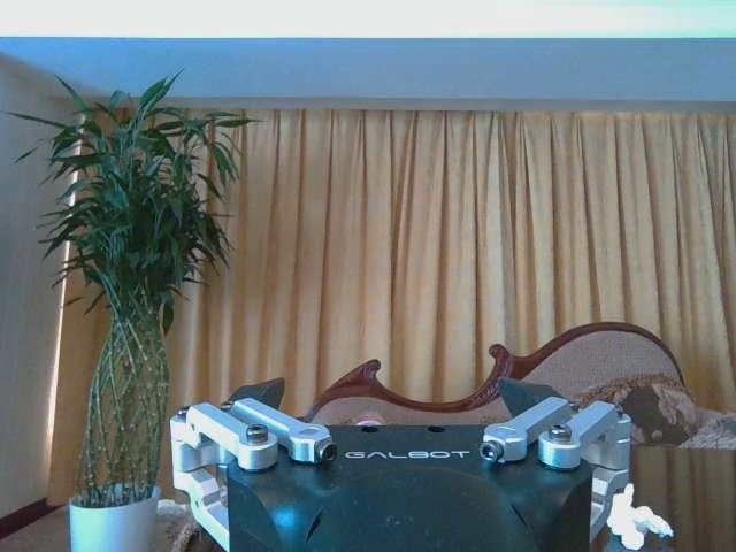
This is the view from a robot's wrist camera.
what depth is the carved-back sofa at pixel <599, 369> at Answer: 1.93 meters
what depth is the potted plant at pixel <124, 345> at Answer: 1.86 meters
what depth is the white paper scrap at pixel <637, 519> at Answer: 0.45 meters
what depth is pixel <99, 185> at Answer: 1.87 meters
